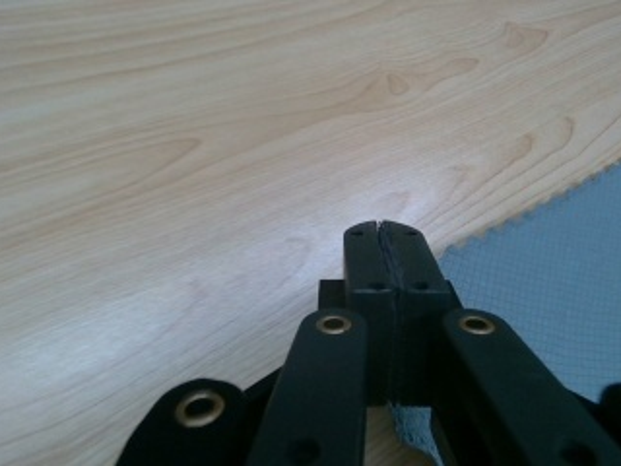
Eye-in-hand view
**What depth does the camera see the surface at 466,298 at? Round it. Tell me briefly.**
Measured from the camera, the surface at 466,298 is 16 centimetres away.

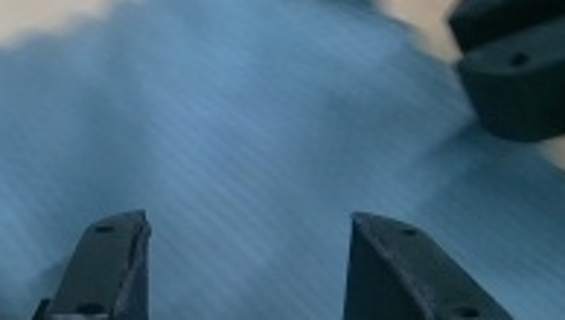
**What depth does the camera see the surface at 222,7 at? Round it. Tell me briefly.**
Measured from the camera, the surface at 222,7 is 16 centimetres away.

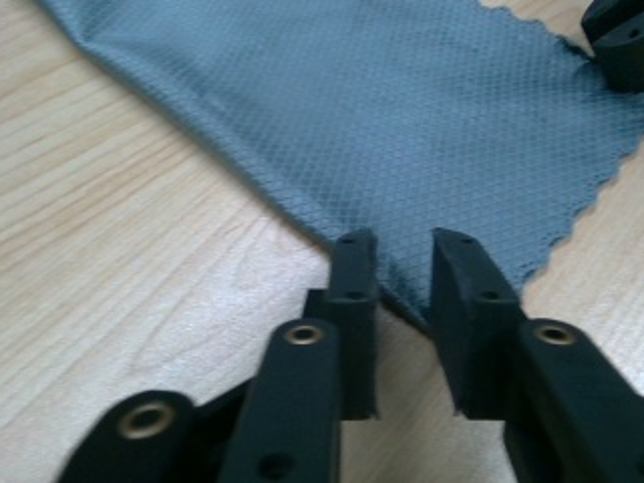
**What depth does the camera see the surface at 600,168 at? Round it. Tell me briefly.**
Measured from the camera, the surface at 600,168 is 13 centimetres away.

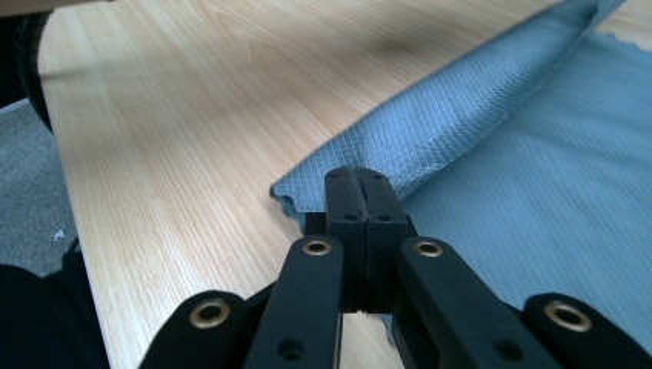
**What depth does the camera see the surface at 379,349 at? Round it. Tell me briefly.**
Measured from the camera, the surface at 379,349 is 11 centimetres away.

